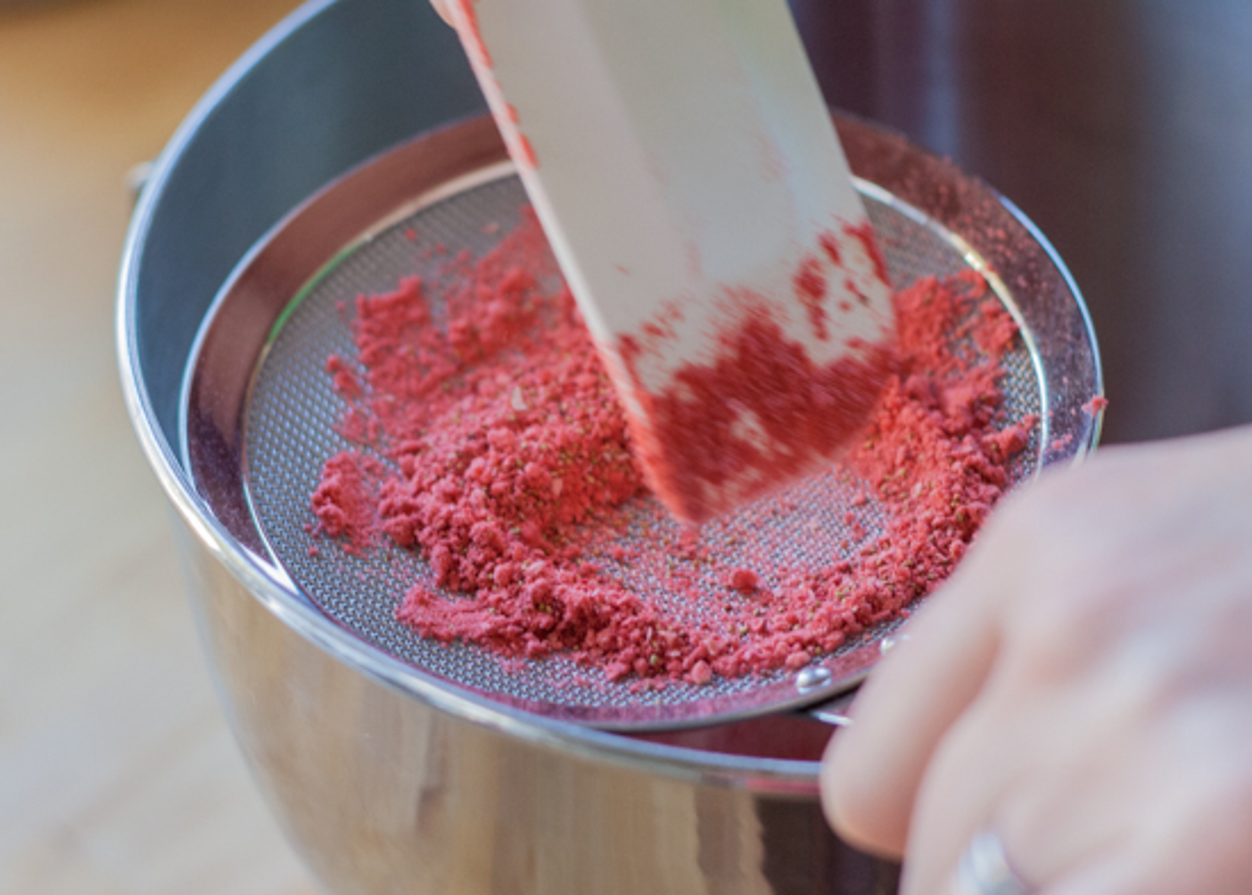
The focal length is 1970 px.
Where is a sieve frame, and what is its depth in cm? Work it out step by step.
Position in the image: (467, 165)
Opposite edges: (194, 356), (1089, 342)
Size in the image = sqrt((1089 - 194)^2 + (356 - 342)^2) = 895 px
Actual size: about 19.0 cm
Depth = focal length * actual size / size in the image = 1970 * 19.0 / 895 = 41.8 cm
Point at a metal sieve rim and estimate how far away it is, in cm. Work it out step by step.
Position in the image: (226, 420)
Opposite edges: (185, 406), (1086, 447)
Size in the image = sqrt((1086 - 185)^2 + (447 - 406)^2) = 902 px
Actual size: about 17.9 cm
Depth = focal length * actual size / size in the image = 1970 * 17.9 / 902 = 39.1 cm
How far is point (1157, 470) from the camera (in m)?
0.24
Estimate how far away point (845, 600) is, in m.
0.36
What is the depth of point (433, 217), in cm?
44.4
